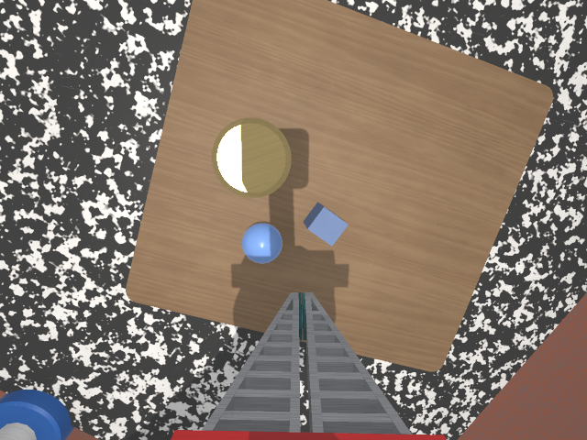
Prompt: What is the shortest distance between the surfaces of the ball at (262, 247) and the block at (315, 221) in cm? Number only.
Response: 2.8

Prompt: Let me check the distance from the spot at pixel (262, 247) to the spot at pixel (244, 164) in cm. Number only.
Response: 12.2

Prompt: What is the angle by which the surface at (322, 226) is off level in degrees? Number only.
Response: 0

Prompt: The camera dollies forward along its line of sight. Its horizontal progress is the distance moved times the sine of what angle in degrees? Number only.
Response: 11

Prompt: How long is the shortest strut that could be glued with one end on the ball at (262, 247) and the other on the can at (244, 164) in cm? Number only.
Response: 3.9

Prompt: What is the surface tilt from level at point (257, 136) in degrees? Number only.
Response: 0

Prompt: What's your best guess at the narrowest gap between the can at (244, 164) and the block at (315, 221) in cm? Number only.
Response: 5.3

